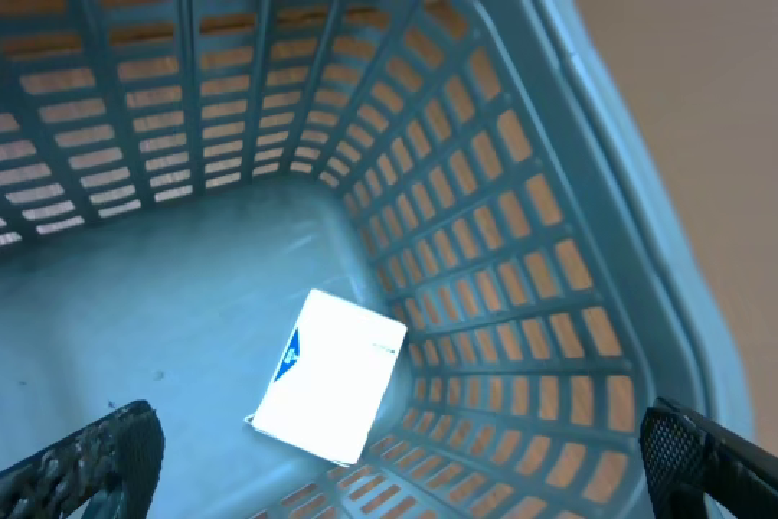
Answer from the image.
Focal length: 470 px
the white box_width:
7.9 cm
